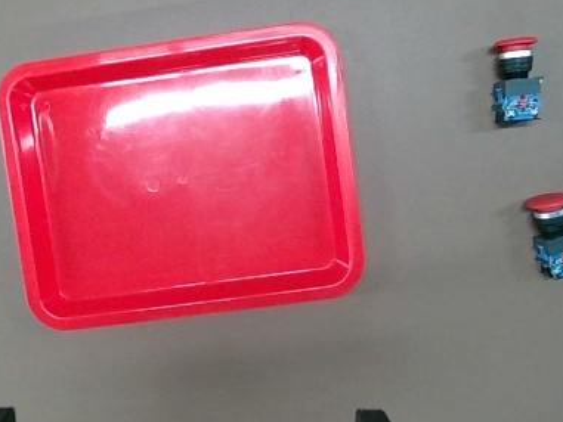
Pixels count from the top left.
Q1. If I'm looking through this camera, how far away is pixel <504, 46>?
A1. About 55.7 centimeters.

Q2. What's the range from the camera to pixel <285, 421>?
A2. About 59.3 centimeters.

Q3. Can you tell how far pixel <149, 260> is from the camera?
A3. About 56.8 centimeters.

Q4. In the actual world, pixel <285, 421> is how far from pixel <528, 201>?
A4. About 32.7 centimeters.

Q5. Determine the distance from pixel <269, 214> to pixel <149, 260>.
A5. About 12.9 centimeters.

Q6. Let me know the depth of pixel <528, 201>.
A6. About 58.7 centimeters.

